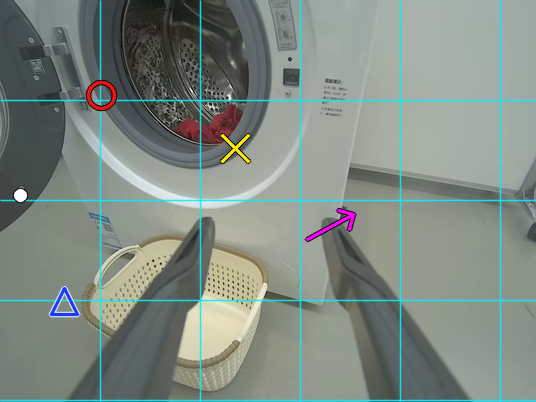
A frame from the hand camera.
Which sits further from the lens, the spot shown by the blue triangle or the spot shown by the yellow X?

That's the spot shown by the blue triangle.

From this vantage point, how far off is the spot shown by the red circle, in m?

I'd estimate 0.485 meters.

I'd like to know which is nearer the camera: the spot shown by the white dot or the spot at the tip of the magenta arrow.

The spot shown by the white dot, it seems.

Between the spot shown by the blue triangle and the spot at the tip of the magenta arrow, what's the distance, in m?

Straight line: 0.850 meters.

